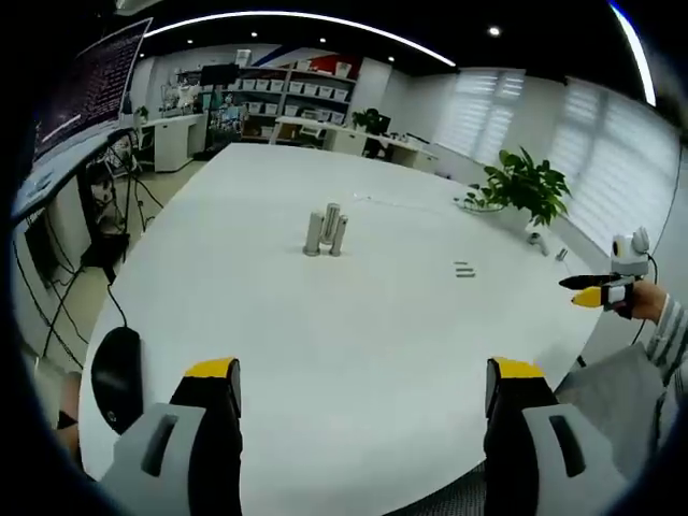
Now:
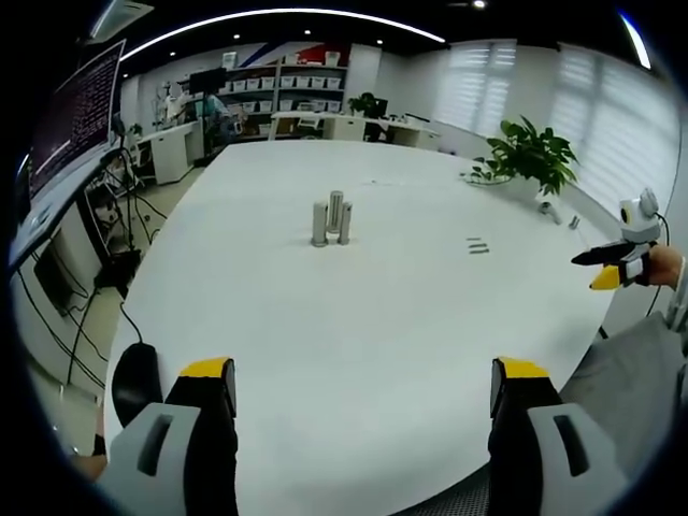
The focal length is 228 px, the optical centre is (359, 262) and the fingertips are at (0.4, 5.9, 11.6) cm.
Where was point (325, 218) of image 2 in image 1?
[320, 228]
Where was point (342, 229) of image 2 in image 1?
[335, 241]
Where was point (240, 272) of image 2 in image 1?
[233, 271]
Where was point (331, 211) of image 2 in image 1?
[327, 222]
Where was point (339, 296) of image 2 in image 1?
[327, 305]
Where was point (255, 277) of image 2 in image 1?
[247, 278]
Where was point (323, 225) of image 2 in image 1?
[317, 235]
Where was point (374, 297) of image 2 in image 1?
[361, 309]
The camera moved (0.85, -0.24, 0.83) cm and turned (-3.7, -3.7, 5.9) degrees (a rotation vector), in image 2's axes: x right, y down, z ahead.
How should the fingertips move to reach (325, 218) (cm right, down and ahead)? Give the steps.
Match in image 1: (320, 228)
Lens distortion: small
With the camera's turn undone = (320, 228) rotated by (3.7, 3.7, -5.9) degrees = (331, 217)
Shift in x = 331 - 325 = 6 px, too small to triangulate
Depth by eye ≈ 30.5 cm
Right of the camera = (x - centre x) × depth / focal length = (325 - 359) × 30.5 / 228 = -4.5 cm
Down from the camera = (y - centre y) × depth / focal length = (218 - 262) × 30.5 / 228 = -5.9 cm
Offset = (right, down, depth) - fingertips = (-4.5, -5.9, 30.5) - (0.4, 5.9, 11.6) = (-4.9, -11.8, 18.9) cm
Between the fingers? no
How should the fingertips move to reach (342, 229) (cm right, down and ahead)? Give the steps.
Match in image 1: (335, 241)
Lens distortion: small
With the camera's turn undone = (335, 241) rotated by (3.7, 3.7, -5.9) degrees = (347, 228)
Shift in x = 347 - 342 = 5 px, too small to triangulate
Depth by eye ≈ 32.4 cm
Right of the camera = (x - centre x) × depth / focal length = (342 - 359) × 32.4 / 228 = -2.4 cm
Down from the camera = (y - centre y) × depth / focal length = (229 - 262) × 32.4 / 228 = -4.7 cm
Offset = (right, down, depth) - fingertips = (-2.4, -4.7, 32.4) - (0.4, 5.9, 11.6) = (-2.8, -10.6, 20.8) cm
Between the fingers? no
